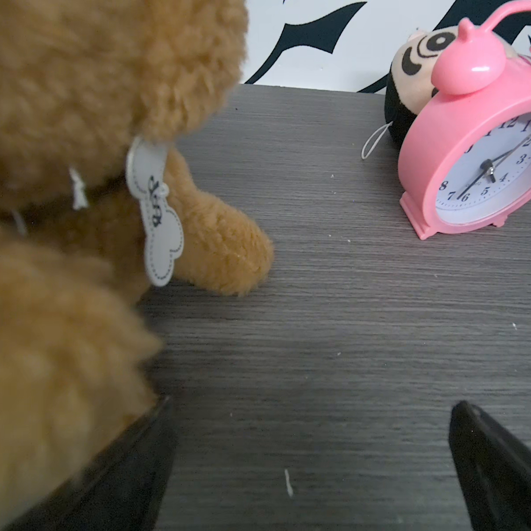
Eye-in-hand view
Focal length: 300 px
Shift needed to aim at the pink alarm clock at <486, 160>, excluding any forward motion?
Right 111 millimetres, up 53 millimetres.
So how far away from us is the pink alarm clock at <486, 160> in this picture?
186 millimetres.
